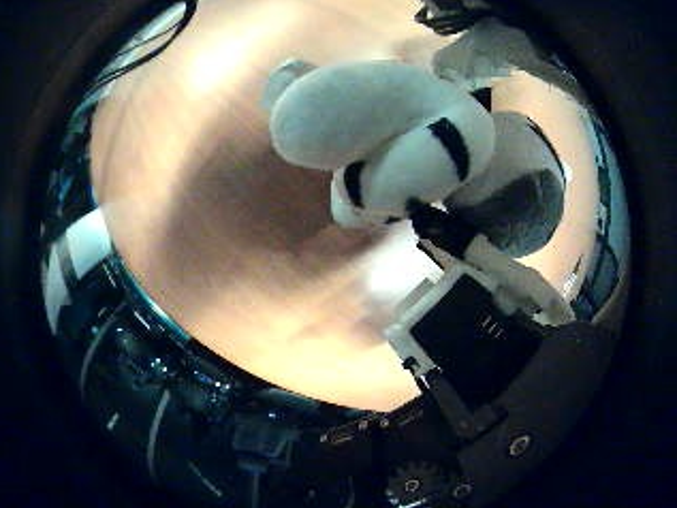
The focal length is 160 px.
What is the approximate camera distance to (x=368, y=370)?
0.587ft

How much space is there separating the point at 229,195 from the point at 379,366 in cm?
23.2

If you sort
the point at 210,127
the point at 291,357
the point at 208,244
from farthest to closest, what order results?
the point at 291,357, the point at 208,244, the point at 210,127

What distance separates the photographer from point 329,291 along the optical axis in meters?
0.11

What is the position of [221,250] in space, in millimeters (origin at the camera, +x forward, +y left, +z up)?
(97, 83, 2)

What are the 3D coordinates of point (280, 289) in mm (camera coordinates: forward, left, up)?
(113, 42, -26)

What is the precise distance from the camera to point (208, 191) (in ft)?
0.25

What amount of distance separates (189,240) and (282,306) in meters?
0.09

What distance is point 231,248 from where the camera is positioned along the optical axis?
9.7 centimetres

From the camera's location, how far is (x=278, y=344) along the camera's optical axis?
0.15 m

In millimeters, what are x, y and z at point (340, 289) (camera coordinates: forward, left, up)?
(114, -2, -25)

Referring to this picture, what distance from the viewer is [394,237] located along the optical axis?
0.10 meters

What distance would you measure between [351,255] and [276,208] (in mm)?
54

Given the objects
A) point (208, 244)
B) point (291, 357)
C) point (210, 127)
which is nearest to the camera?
point (210, 127)

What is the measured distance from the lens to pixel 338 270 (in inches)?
4.18

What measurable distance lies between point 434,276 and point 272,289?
122 millimetres

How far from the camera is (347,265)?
0.343 ft

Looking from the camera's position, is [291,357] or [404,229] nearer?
[404,229]

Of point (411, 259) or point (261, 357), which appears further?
point (261, 357)

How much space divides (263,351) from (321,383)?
0.360ft

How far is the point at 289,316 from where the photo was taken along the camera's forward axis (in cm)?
12.7

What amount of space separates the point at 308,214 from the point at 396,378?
0.872 ft

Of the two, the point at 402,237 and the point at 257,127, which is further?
the point at 402,237
